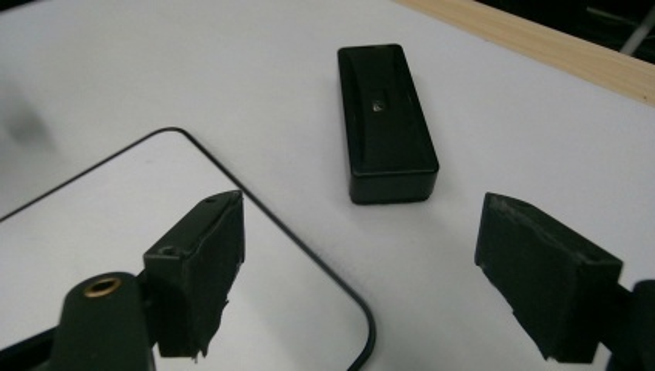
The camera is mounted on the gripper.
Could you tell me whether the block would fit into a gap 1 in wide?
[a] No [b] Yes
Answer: a
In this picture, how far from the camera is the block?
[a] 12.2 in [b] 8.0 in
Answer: b
